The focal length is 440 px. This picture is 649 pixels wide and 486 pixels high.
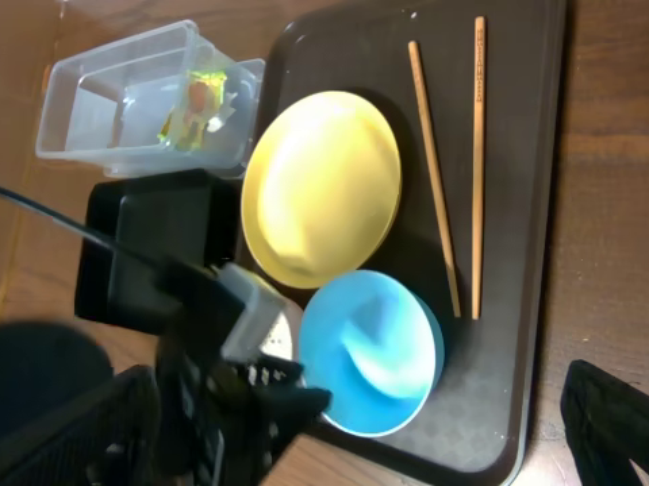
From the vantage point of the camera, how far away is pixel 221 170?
490 mm

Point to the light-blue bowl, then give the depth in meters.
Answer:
[369,353], 0.353 meters

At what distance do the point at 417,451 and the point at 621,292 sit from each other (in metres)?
0.185

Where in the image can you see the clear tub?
(85, 100)

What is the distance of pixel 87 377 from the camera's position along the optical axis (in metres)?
0.173

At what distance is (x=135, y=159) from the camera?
50.0cm

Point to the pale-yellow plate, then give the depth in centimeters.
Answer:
[322, 188], 41.7 centimeters

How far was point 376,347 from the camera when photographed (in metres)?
0.349

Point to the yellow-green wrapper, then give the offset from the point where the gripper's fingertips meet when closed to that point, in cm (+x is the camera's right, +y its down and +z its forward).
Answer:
(194, 110), offset (-13.2, -16.4, 33.9)

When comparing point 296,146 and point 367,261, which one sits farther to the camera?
point 296,146

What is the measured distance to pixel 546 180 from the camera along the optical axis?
11.57 inches

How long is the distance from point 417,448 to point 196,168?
1.150 ft

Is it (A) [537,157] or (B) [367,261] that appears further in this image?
(B) [367,261]

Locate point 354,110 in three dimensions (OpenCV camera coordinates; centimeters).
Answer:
(2.8, -12.2, 39.9)

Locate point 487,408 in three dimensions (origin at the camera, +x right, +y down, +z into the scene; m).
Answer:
(0.115, 0.117, 0.302)

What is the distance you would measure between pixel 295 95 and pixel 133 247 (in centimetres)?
31.6

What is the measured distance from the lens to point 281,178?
44.9 centimetres

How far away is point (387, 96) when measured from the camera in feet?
1.271

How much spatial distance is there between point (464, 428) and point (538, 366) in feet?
0.231

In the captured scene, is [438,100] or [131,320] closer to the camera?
[438,100]

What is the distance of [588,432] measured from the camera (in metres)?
0.075
